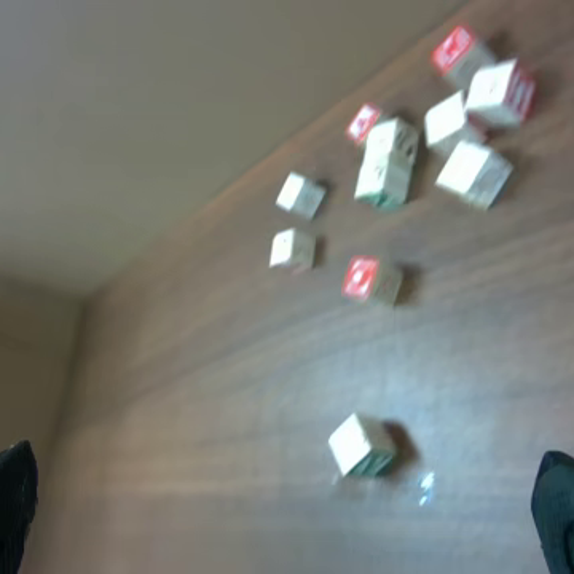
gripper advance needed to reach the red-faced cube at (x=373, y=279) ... 28.0 centimetres
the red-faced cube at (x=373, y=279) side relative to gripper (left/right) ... Right
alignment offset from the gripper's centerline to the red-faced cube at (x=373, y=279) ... Right 6.4 centimetres, down 8.5 centimetres
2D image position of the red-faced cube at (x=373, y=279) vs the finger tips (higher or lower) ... Higher
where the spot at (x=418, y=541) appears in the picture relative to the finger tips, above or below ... Below
